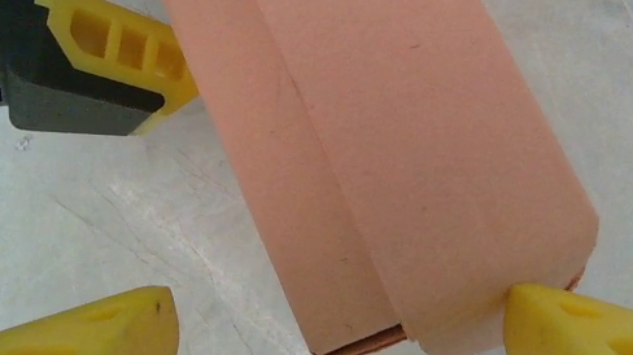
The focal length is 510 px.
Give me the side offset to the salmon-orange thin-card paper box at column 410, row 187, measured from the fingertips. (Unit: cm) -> Right 1.3 cm.
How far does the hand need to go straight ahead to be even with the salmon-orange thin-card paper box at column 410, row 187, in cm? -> About 1.1 cm.
